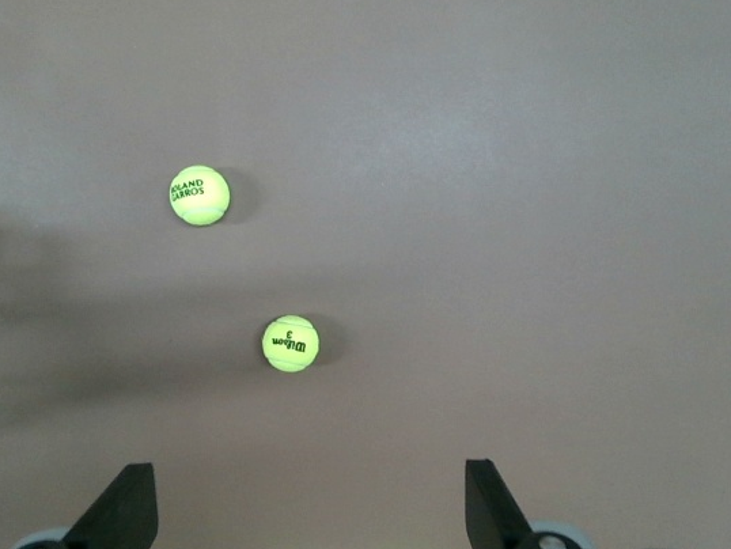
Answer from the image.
Does the spot at pixel (135, 532) appear closer to the camera than the spot at pixel (10, 473) in this picture? Write 1 for yes and 0 for no.
=> 1
So how far away from us is the spot at pixel (163, 150) in this picture (centimetres)?
=> About 63.2cm.
If I'm looking through this camera, how far away is the spot at pixel (348, 16) (centimetres)?
=> About 61.6cm.
distance the spot at pixel (348, 16) and the spot at pixel (386, 231)
I need it in centimetres.
=> About 25.7cm.
Depth reading at the spot at pixel (704, 537) (centimetres)?
=> About 73.2cm.
Give me the range from the camera to the spot at pixel (227, 101). I need it in centimetres.
=> About 62.6cm.
the depth at the spot at pixel (386, 231) (centimetres)?
=> About 65.6cm.
